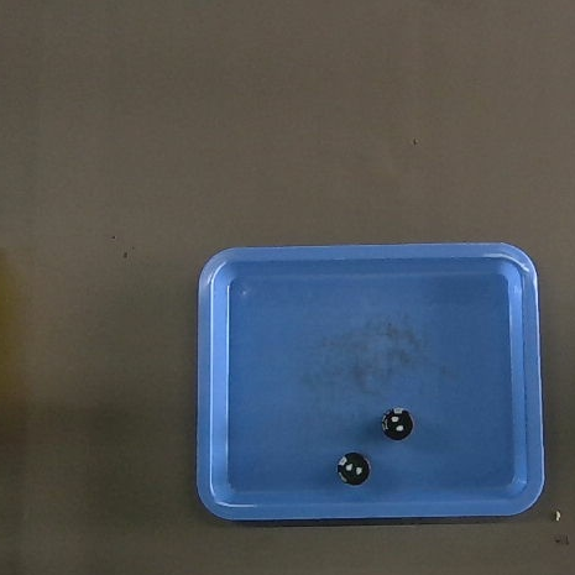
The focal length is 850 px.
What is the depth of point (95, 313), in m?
0.86
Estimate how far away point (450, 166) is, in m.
0.88
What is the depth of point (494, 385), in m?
0.85
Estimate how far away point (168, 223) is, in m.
0.87
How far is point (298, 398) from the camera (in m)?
0.85
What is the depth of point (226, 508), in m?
0.81
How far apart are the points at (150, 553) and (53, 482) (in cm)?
11.8
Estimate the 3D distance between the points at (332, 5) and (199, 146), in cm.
20.3
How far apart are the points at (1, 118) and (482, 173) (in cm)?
50.3
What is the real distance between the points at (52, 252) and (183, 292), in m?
0.14
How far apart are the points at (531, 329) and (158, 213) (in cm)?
39.9
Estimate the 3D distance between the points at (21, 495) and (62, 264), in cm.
23.3
